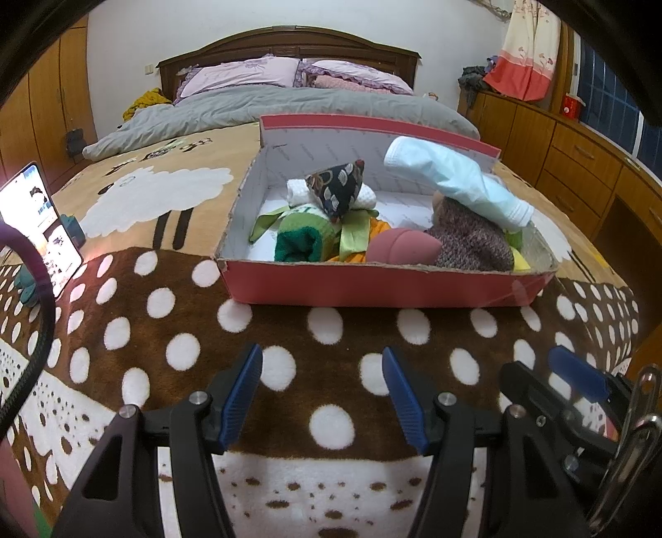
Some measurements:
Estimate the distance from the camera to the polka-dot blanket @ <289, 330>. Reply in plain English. The picture puts the polka-dot blanket @ <289, 330> at a depth of 6.7in.
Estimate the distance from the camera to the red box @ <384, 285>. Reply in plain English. The picture puts the red box @ <384, 285> at a depth of 6.2in.
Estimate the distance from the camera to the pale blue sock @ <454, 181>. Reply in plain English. The picture puts the pale blue sock @ <454, 181> at a depth of 6.1in.
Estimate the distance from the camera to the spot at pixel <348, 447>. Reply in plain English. The picture puts the spot at pixel <348, 447> at a depth of 4.7in.
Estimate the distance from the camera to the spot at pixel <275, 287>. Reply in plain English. The picture puts the spot at pixel <275, 287> at a depth of 6.5in.
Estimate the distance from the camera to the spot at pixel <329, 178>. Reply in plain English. The picture puts the spot at pixel <329, 178> at a depth of 6.9in.
